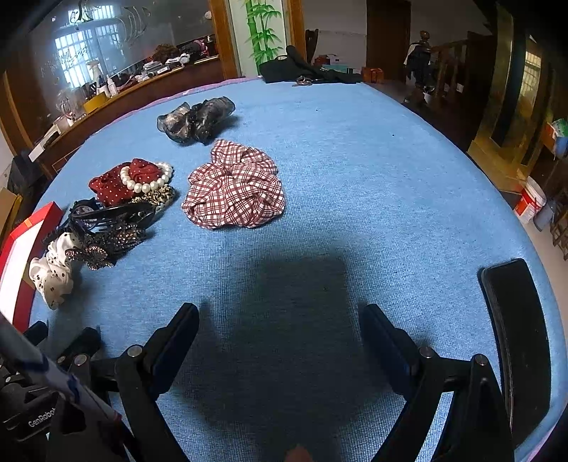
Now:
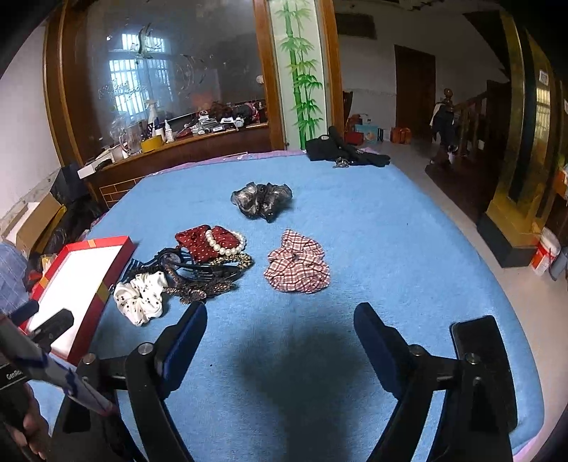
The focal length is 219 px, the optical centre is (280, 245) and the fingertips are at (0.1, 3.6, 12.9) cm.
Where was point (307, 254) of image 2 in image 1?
[244, 167]
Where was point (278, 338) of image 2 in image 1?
[205, 308]
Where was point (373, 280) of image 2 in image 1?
[356, 202]
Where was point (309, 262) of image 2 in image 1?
[246, 176]
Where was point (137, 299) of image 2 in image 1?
[48, 275]
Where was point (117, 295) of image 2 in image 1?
[32, 274]
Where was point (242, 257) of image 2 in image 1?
[163, 191]
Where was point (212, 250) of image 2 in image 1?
[126, 188]
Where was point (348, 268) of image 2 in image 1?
[315, 186]
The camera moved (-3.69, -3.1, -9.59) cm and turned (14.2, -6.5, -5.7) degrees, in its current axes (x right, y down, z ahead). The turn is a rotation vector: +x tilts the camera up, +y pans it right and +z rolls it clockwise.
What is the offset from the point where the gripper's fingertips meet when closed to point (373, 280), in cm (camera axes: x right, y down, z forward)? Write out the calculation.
Match in image 1: (356, 202)
Lens distortion: too large to triangulate
Depth ≈ 25.8 cm
Right of the camera ≈ 11.9 cm
Down from the camera ≈ 4.4 cm
Offset = (right, down, depth) - fingertips = (11.9, 4.4, 25.8) - (0.1, 3.6, 12.9) = (11.8, 0.8, 12.9) cm
Between the fingers? no
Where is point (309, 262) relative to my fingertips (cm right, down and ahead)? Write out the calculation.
Match in image 1: (246, 176)
Lens distortion: small
Without the rotation = (246, 176) rotated by (-14.2, 6.5, 5.7) degrees = (276, 231)
Parallax in x = 276 - 309 = -33 px
Pixels from centre = 276 - 280 = -4 px
Depth = (focal length × move right - pixels from centre × move ahead) / parallax = (219 × (-3.69) - (-4) × (-9.59)) / (-33) = (-808.11 - 38.36) / (-33) = -846.47 / (-33) = 25.7 cm
Right of the camera = (x - centre x) × depth / focal length = (309 - 280) × 25.7 / 219 = 3.4 cm
Down from the camera = (y - centre y) × depth / focal length = (262 - 245) × 25.7 / 219 = 2.0 cm
Offset = (right, down, depth) - fingertips = (3.4, 2.0, 25.7) - (0.1, 3.6, 12.9) = (3.3, -1.6, 12.8) cm
Between the fingers? no
